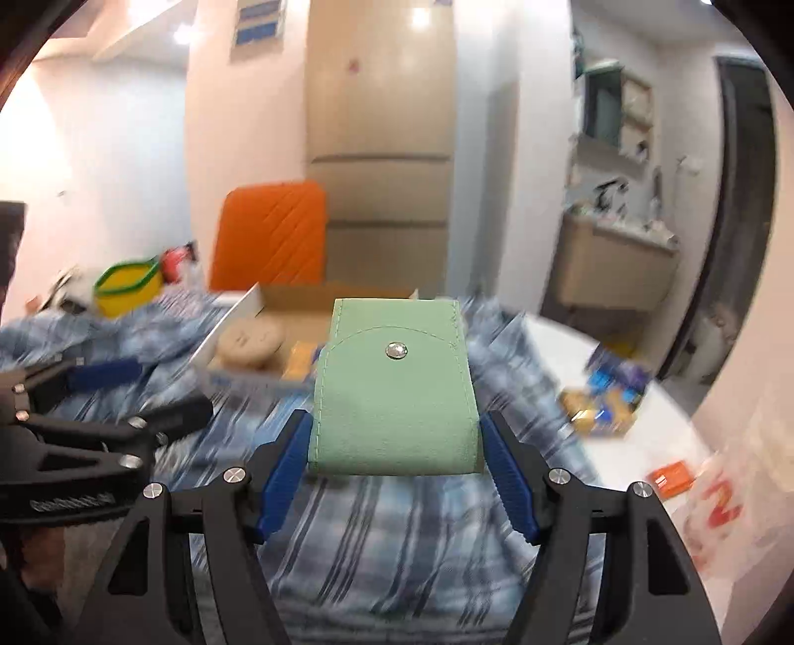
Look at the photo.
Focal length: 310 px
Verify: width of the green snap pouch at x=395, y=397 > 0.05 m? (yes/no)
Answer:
Yes.
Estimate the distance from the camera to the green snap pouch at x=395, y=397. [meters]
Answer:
I'd say 0.125 m.
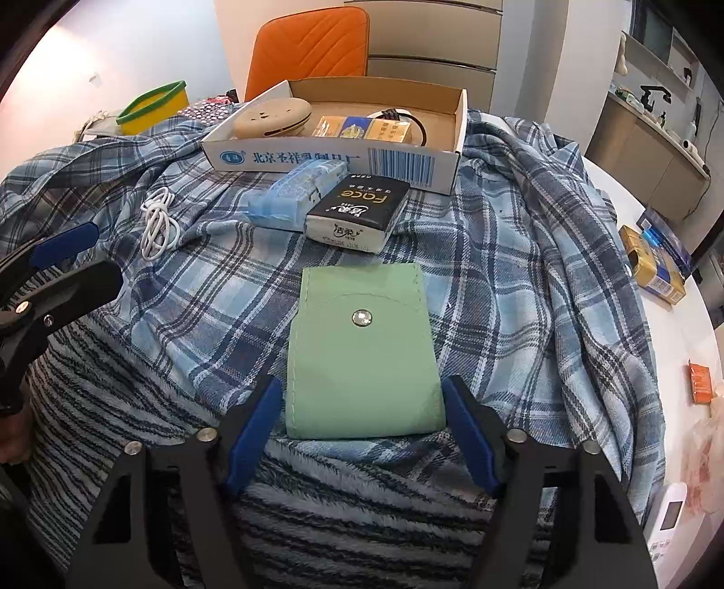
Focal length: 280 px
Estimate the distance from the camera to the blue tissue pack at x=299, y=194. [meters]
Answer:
I'd say 0.153 m.
